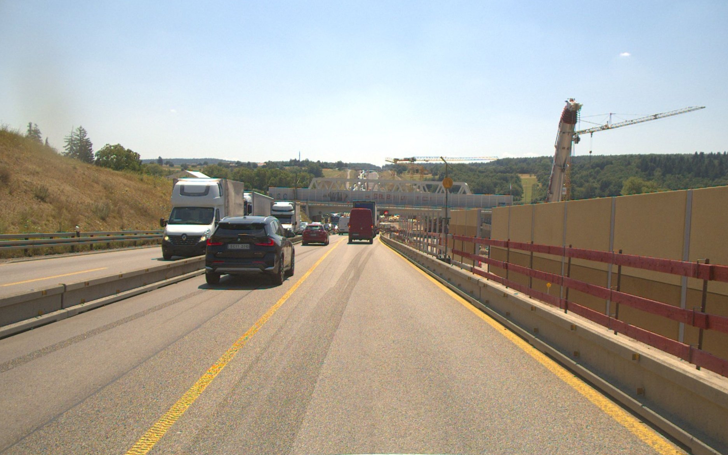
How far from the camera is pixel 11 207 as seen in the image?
3400 cm

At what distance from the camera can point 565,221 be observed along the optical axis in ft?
87.4

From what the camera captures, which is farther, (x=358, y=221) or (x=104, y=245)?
(x=358, y=221)

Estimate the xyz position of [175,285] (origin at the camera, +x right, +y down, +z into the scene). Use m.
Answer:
(-4.45, 1.32, 14.88)

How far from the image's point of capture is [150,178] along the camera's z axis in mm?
73564

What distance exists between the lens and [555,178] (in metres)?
45.6

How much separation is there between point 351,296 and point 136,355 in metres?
6.36

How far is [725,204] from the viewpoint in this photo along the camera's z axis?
48.9ft

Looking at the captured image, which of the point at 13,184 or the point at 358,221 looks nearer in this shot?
the point at 13,184

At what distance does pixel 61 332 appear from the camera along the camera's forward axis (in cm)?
859

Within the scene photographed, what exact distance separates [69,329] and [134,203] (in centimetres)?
5071

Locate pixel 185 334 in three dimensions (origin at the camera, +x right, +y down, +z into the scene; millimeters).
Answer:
(-2391, 1359, 8434)

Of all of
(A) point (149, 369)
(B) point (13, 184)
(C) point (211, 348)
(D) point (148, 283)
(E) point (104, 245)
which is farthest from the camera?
(B) point (13, 184)

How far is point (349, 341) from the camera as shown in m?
8.12

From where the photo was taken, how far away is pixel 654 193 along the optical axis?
18531 mm

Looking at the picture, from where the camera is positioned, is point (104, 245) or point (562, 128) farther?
point (562, 128)

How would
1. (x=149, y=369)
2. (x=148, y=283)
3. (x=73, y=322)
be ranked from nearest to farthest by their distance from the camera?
(x=149, y=369) → (x=73, y=322) → (x=148, y=283)

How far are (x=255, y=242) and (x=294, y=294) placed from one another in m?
1.58

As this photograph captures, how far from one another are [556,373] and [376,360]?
1932 mm

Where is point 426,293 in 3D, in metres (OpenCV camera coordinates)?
(1.38, 1.40, 13.86)

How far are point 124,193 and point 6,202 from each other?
23.4 metres

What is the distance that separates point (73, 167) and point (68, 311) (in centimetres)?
4787

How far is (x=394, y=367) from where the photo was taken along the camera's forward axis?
6.71 m
